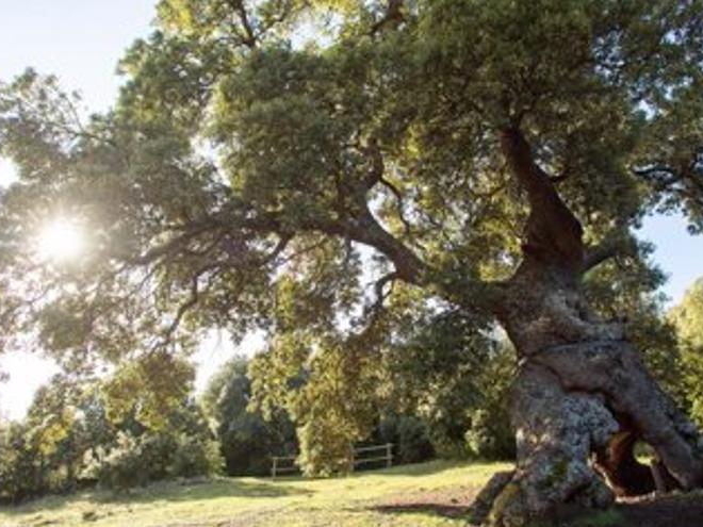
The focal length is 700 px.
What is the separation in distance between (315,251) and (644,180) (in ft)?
30.2

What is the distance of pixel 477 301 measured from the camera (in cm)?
1473

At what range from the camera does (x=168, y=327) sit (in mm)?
18414

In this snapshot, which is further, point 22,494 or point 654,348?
point 22,494

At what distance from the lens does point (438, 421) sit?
60.7 feet

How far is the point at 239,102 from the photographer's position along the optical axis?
1450 cm

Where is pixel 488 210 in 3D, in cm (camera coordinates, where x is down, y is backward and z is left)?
(-149, -1940, -383)

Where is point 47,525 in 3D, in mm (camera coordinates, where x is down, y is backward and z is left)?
(8360, -22929, 9678)

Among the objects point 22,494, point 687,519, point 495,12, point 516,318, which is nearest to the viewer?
point 687,519

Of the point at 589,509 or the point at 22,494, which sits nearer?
the point at 589,509

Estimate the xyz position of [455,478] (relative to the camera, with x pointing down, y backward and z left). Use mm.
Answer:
(7792, -25168, -3763)

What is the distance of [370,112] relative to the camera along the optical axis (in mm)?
14408

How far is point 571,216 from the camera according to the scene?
1698 centimetres

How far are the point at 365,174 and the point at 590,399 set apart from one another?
23.5 feet

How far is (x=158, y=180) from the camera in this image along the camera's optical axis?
13238mm

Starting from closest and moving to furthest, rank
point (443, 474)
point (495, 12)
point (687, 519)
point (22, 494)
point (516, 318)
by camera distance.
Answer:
point (687, 519)
point (495, 12)
point (516, 318)
point (443, 474)
point (22, 494)

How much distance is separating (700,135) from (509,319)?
6099 millimetres

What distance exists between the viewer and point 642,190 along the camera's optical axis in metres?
17.4

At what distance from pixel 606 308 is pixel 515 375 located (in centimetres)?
381

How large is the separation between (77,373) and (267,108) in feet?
27.8

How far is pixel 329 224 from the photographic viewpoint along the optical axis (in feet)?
50.8

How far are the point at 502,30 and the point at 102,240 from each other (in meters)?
8.57
